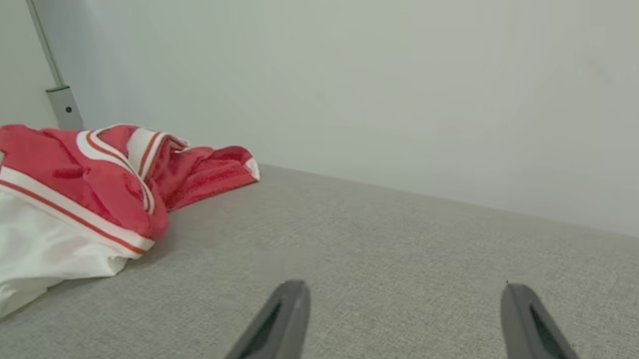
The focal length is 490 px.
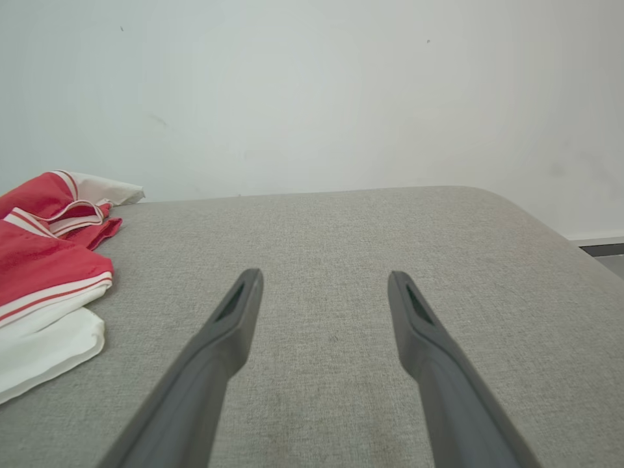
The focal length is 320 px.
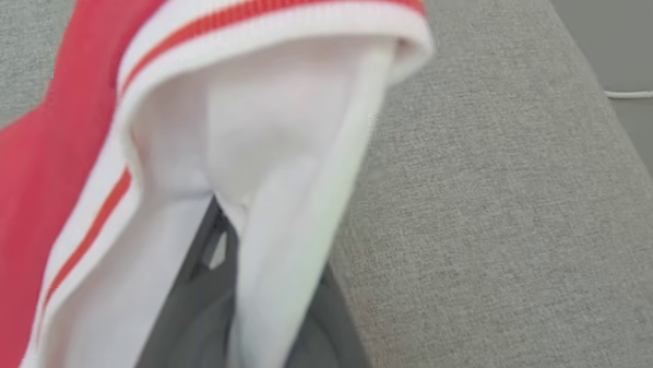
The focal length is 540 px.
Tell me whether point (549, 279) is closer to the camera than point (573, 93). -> yes
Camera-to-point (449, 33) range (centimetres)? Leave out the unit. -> 28.3
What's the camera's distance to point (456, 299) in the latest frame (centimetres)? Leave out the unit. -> 23.2
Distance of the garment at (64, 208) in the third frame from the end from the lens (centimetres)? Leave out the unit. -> 39.8
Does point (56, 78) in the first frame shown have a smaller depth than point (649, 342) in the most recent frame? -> no
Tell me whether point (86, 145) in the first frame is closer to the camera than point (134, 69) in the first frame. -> yes
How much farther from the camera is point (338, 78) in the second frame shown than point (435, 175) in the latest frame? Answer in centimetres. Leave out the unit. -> 37.2
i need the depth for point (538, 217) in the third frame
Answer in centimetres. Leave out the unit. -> 24.9
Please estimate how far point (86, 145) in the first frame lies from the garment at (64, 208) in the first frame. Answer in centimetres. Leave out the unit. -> 5.3
